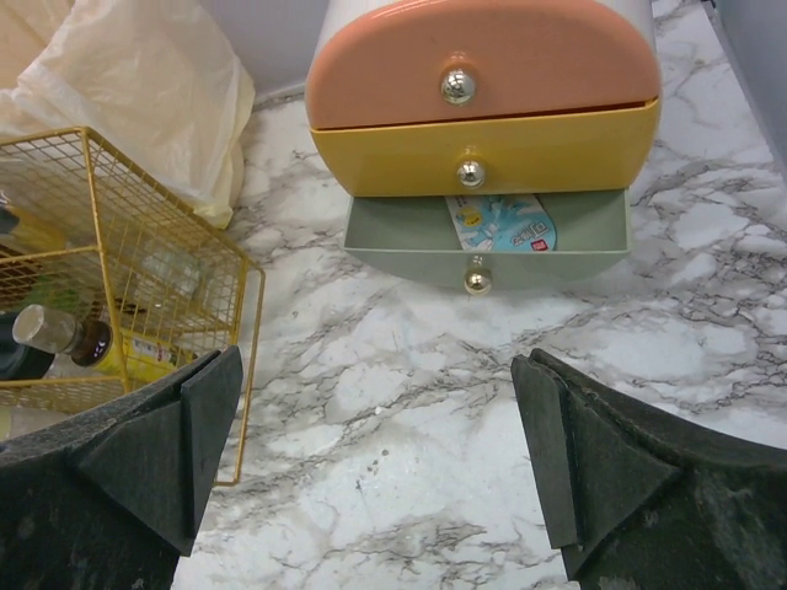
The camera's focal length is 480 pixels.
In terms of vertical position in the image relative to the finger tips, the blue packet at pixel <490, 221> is further up.
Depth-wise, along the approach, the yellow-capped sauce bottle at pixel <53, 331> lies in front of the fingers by 113 mm.
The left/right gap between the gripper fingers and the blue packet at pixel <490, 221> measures 88 mm to the right.
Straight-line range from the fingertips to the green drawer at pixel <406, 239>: 298 mm.
